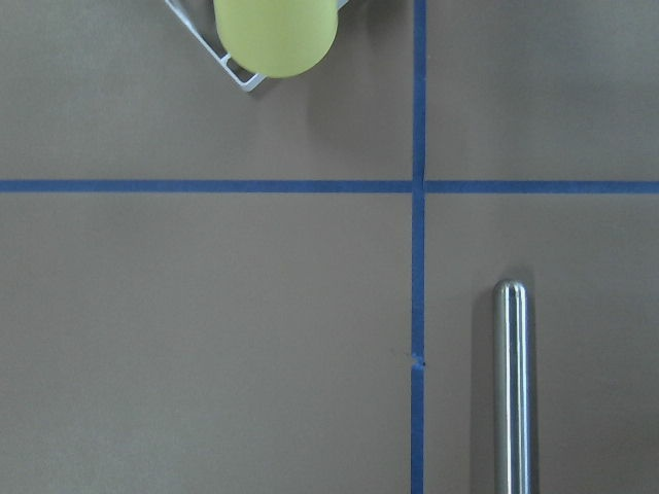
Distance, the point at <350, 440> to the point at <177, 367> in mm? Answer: ~146 mm
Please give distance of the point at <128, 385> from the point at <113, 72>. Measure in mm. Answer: ~247 mm
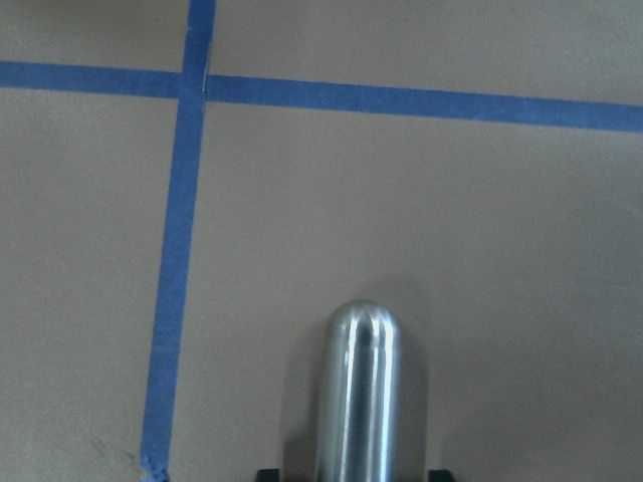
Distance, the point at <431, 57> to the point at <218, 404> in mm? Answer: ~141 mm
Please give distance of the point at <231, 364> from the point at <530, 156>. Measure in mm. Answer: ~125 mm
